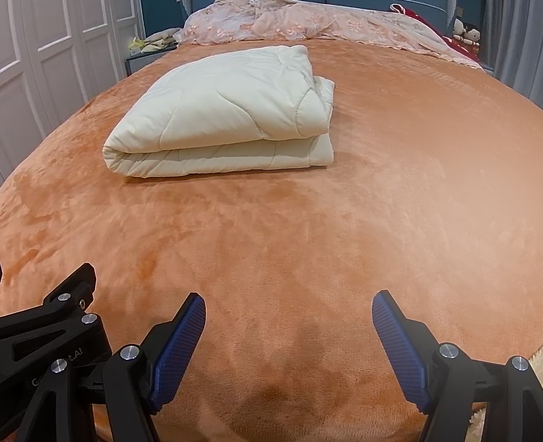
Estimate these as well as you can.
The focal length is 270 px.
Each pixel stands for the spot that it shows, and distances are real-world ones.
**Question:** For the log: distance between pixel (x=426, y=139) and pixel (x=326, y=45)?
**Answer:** Around 95.0 cm.

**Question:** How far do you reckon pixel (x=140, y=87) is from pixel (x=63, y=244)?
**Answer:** They're about 59.9 cm apart.

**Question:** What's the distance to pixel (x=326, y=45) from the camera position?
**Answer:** 101.6 cm, roughly.

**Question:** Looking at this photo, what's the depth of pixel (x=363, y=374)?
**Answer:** Estimated at 12.8 cm.

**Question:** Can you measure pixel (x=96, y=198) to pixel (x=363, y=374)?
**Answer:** roughly 32.0 cm

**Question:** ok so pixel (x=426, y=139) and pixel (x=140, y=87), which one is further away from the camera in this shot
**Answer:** The farther one is pixel (x=140, y=87).

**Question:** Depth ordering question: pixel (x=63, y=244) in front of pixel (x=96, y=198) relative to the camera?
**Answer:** Yes

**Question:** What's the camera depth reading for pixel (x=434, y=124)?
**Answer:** About 38.5 cm from the camera.

